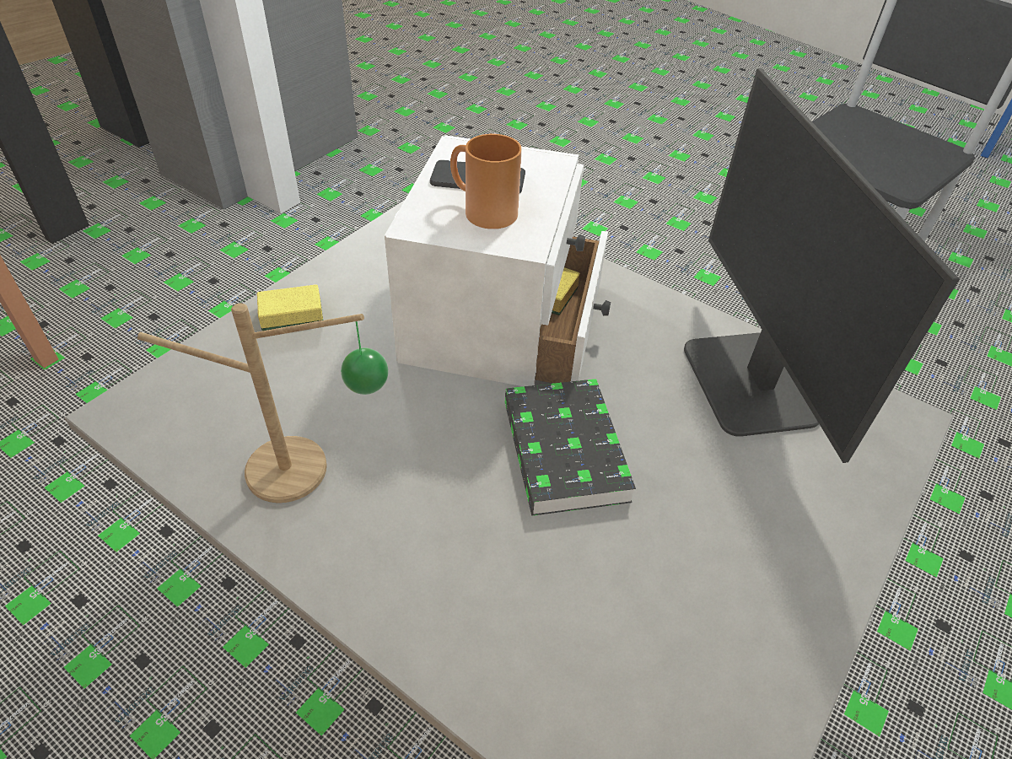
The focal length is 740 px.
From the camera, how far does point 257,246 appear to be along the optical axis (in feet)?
8.23

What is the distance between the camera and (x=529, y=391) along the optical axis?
1.17m

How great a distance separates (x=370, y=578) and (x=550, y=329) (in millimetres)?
550

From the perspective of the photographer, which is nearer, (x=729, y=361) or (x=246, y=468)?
(x=246, y=468)

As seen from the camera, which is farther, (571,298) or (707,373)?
(571,298)

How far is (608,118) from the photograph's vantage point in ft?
10.62

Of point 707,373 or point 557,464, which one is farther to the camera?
point 707,373

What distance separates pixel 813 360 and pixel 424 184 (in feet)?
2.10

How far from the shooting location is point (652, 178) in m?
2.91

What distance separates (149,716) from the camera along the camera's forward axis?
57.21 inches

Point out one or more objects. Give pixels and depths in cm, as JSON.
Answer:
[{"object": "ball", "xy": [364, 371], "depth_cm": 87.3}, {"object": "sponge", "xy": [288, 307], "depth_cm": 128.9}]

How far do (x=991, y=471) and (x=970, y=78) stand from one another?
3.635ft

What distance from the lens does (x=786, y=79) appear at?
3.58 meters

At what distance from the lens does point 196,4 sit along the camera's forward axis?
2217 millimetres

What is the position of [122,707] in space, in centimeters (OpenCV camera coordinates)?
(-75.7, 64.7, 146.3)

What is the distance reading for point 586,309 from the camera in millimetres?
1181

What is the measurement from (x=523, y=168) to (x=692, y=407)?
0.48m

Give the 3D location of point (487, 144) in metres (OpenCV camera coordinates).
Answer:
(-0.028, -0.341, 1.077)
